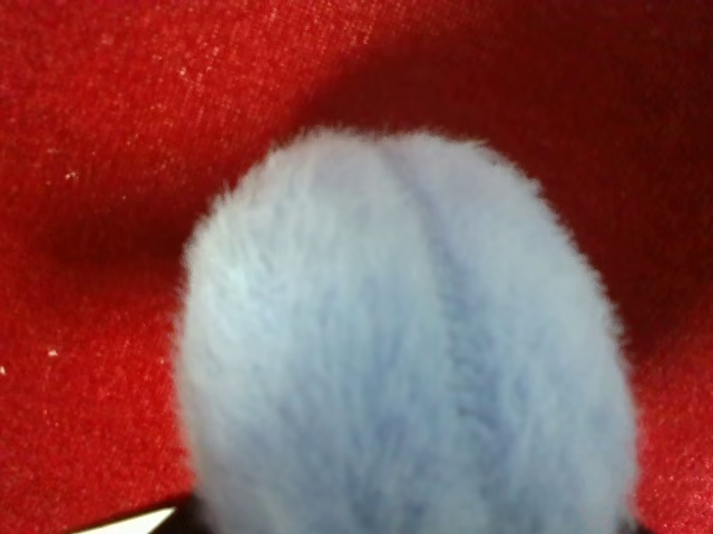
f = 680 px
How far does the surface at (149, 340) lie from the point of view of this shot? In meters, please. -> Maybe 0.133 meters.
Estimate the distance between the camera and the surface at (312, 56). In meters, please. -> Maybe 0.113 meters.
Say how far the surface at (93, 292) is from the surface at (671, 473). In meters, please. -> Straight line: 0.127 meters.
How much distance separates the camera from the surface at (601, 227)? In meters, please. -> Around 0.127 meters.
